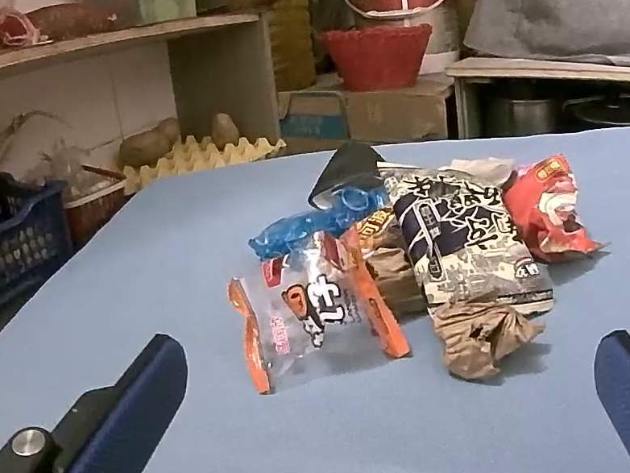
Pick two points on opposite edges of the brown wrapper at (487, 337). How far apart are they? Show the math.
Real span ≈ 4.0 cm
Opposite edges: (487, 301), (487, 379)
Span in pixels = 379 - 301 = 78 px
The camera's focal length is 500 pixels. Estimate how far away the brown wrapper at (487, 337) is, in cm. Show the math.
Depth = focal length × real span / span in pixels = 500 × 4.0 / 78 = 25.6 cm
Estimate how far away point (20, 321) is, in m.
0.324
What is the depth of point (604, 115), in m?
0.971
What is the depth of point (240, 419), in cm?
23.5
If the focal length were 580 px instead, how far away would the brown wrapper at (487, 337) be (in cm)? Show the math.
Depth = focal length × real span / span in pixels = 580 × 4.0 / 78 = 29.7 cm
